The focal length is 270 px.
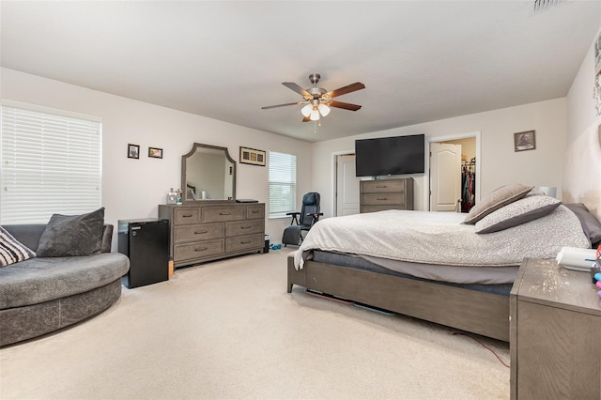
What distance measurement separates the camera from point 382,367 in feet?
5.40

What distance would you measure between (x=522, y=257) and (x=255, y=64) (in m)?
2.70

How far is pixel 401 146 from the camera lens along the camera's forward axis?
4992mm

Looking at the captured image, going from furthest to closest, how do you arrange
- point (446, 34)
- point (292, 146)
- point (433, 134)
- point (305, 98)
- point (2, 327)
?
point (292, 146) > point (433, 134) > point (305, 98) > point (446, 34) > point (2, 327)

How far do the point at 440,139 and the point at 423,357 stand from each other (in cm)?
400

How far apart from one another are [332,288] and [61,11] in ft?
10.0

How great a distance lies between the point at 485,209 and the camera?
204 cm

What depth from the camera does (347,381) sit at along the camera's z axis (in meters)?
1.52

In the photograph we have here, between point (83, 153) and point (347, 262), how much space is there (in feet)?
11.4

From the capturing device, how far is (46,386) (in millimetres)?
1468

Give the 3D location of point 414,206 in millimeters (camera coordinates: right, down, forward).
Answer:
(2125, 114, 5062)

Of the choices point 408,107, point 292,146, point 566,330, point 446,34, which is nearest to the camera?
point 566,330

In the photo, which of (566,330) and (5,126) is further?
(5,126)

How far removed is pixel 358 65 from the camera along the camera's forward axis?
270 cm

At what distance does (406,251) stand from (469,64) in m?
2.01

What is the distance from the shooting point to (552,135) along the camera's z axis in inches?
147

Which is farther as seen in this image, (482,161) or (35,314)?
(482,161)

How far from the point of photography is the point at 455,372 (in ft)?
5.27

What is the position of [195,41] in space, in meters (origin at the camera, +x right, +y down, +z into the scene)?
(-0.89, -1.35, 2.31)

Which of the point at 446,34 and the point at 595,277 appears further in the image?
the point at 446,34

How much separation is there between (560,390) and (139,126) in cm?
462

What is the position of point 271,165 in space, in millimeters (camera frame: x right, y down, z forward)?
(-604, -723, 5730)

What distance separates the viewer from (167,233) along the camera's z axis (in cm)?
339
